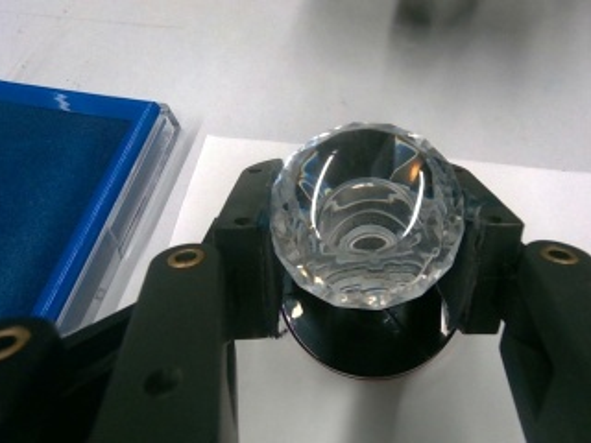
Q: Out of the point at 340,47 and the point at 72,222, which one is the farther away?
A: The point at 340,47.
Q: quick q: the point at 305,130 under 400 mm from the cam?
A: Yes.
Q: Say which is nearer to the lens: the point at 34,161 or the paper located at 551,198.
A: The paper located at 551,198.
